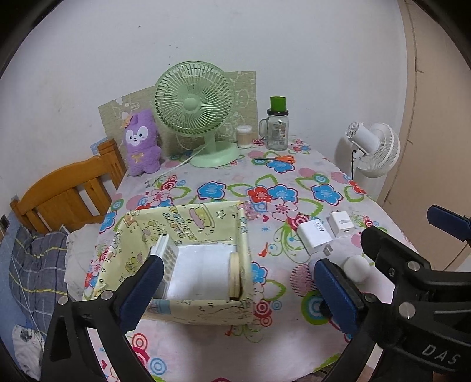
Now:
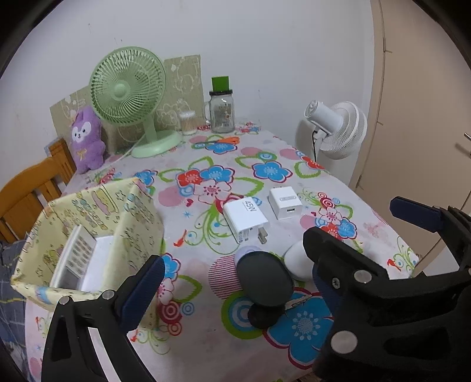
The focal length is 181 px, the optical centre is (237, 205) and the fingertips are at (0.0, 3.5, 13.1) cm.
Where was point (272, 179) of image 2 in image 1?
[329, 202]
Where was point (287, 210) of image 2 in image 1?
[343, 231]
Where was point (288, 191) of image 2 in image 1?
[344, 215]
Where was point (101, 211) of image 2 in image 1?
[196, 225]
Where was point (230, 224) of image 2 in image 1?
[303, 239]
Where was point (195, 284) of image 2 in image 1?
[280, 286]
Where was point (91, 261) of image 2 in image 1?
[176, 268]
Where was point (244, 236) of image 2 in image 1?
[315, 250]
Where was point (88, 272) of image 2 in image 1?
[174, 278]
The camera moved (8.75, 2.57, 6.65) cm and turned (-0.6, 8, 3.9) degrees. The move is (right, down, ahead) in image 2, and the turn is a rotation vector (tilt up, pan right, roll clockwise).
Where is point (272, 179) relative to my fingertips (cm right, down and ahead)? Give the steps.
In image 1: (329, 202)
Lens distortion: too large to triangulate
Depth: about 33.9 cm
Right of the camera: about 6.8 cm
Down from the camera: about -4.9 cm
Offset = (right, down, depth) - fingertips = (6.8, -4.9, 33.9) - (0.0, 3.5, 13.1) = (6.8, -8.4, 20.8) cm
Between the fingers? no
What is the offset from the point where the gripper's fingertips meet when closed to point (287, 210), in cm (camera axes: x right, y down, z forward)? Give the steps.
In image 1: (343, 231)
Lens distortion: too large to triangulate
Depth: about 25.6 cm
Right of the camera = (x - centre x) * depth / focal length = (287 - 237) * 25.6 / 181 = 7.1 cm
Down from the camera = (y - centre y) * depth / focal length = (210 - 205) * 25.6 / 181 = 0.7 cm
Offset = (right, down, depth) - fingertips = (7.1, 0.7, 25.6) - (0.0, 3.5, 13.1) = (7.1, -2.8, 12.5) cm
Between the fingers? no
